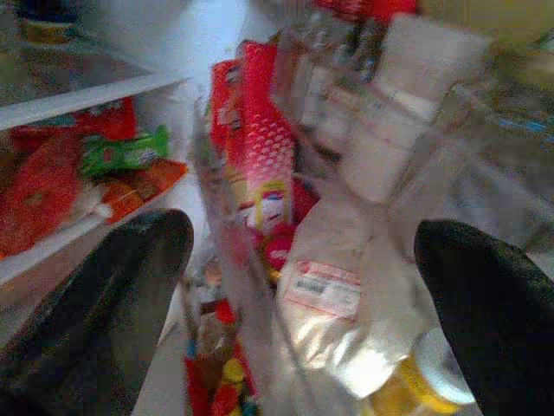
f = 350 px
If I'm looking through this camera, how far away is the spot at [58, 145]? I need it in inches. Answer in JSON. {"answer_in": 21.1}
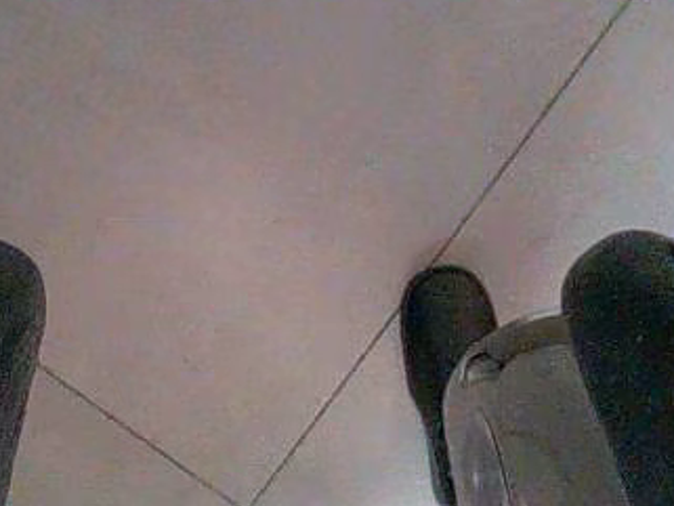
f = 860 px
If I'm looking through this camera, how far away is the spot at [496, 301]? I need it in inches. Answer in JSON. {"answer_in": 24.5}
